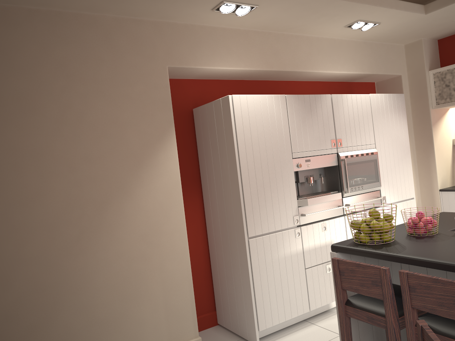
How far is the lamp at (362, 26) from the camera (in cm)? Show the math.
Opposite edges: (345, 25), (379, 23)
Actual size ~ 37.1 cm
Size in pixels = sqrt((379 - 345)**2 + (25 - 23)**2) = 34 px
Focal length ~ 390 px
Depth = focal length * actual size / size in pixels = 390 * 37.1 / 34 = 425.6 cm
